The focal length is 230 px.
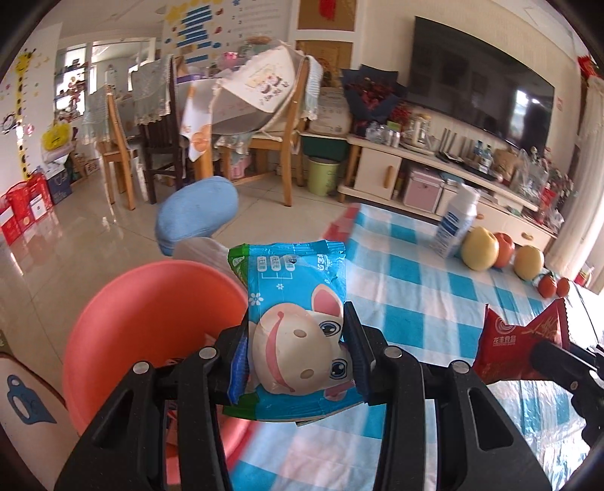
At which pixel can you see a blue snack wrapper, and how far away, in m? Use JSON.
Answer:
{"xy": [298, 302], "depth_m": 0.106}

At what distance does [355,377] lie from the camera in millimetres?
85

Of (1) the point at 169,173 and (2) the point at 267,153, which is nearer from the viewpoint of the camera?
(1) the point at 169,173

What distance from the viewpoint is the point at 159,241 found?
41.5 cm

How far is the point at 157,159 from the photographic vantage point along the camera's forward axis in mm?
1260

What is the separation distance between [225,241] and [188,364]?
1107mm

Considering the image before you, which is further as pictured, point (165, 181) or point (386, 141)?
point (165, 181)

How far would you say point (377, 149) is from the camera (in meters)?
1.222

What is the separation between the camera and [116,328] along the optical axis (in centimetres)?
19.4

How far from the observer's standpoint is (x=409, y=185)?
1254mm

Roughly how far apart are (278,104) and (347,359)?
1.225 m

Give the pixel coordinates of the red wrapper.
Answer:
[517, 340]

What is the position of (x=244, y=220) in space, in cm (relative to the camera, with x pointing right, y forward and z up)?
(-33.5, 128.0, 16.8)

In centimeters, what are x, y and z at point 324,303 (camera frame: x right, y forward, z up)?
(1.0, 10.9, -2.6)

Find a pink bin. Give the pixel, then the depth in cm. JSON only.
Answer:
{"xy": [151, 325], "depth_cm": 23.4}

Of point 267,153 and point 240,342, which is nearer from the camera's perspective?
point 240,342

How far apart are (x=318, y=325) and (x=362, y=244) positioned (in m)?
0.303

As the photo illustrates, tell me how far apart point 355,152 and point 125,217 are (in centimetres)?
158.0

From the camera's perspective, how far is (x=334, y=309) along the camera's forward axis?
0.355 ft

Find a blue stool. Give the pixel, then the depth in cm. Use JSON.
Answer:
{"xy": [196, 215], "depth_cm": 47.9}

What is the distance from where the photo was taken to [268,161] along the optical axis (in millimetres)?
1811
